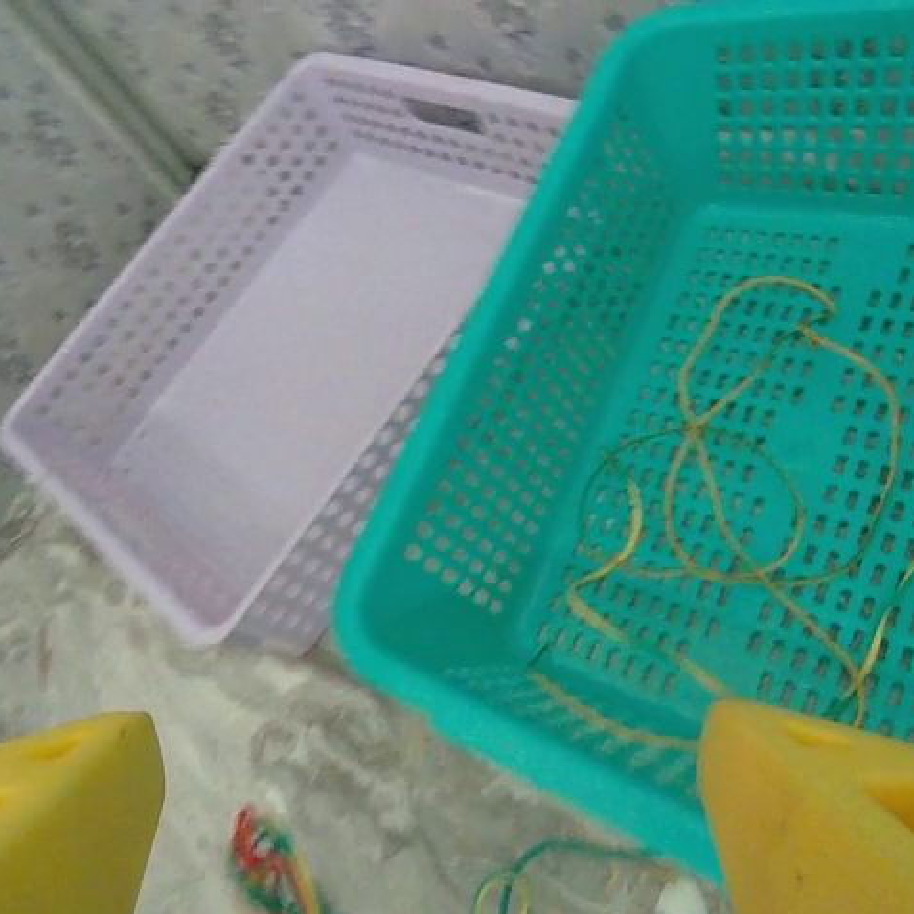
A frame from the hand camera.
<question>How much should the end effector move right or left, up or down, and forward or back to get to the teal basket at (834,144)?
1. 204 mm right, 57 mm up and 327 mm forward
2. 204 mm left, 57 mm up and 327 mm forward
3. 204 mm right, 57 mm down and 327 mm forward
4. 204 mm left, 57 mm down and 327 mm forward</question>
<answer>1. 204 mm right, 57 mm up and 327 mm forward</answer>
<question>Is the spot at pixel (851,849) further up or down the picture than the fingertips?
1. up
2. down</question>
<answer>2. down</answer>
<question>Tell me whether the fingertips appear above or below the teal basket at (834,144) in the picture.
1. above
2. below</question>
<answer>2. below</answer>
